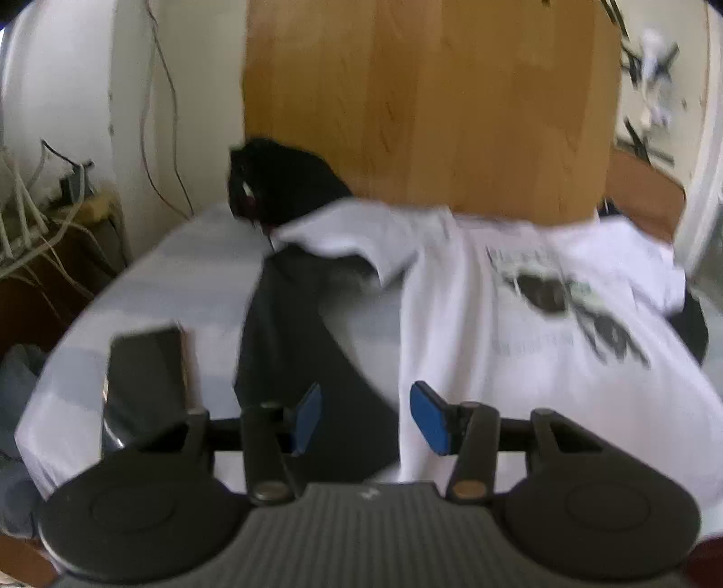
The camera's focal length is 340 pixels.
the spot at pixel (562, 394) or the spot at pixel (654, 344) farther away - The spot at pixel (654, 344)
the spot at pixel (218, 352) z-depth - 23.3 cm
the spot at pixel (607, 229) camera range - 51.1 cm
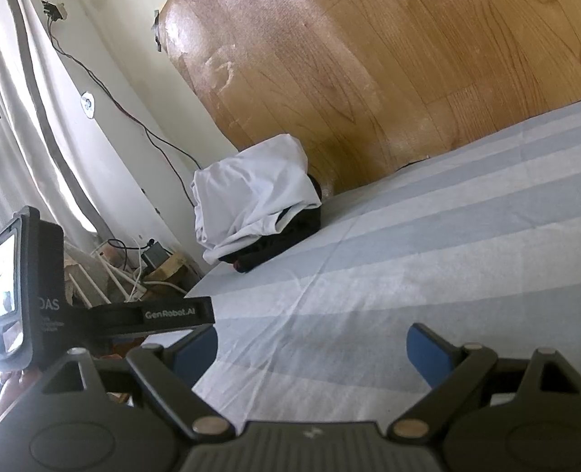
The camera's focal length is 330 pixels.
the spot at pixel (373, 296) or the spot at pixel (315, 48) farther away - The spot at pixel (315, 48)
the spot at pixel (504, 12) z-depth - 30.2 cm
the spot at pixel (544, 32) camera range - 28.1 cm
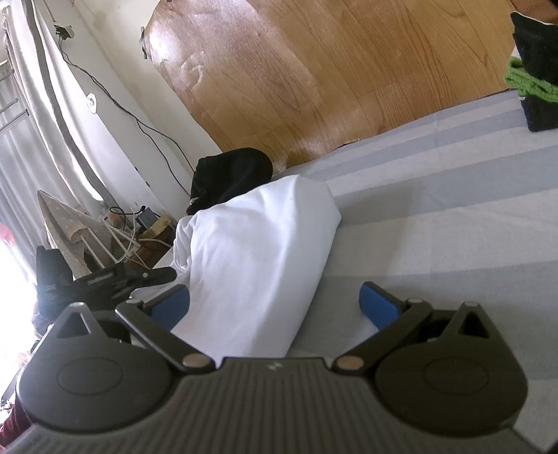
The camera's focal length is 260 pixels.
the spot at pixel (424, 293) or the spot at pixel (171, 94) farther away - The spot at pixel (171, 94)
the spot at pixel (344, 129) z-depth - 47.8 cm
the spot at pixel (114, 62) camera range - 64.4 cm
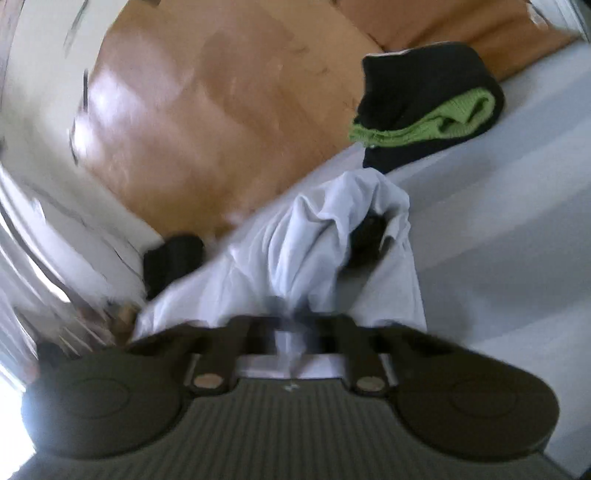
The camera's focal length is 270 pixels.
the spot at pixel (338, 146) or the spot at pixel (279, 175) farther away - The spot at pixel (279, 175)
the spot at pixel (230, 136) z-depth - 54.0 cm
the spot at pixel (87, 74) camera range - 46.7 cm
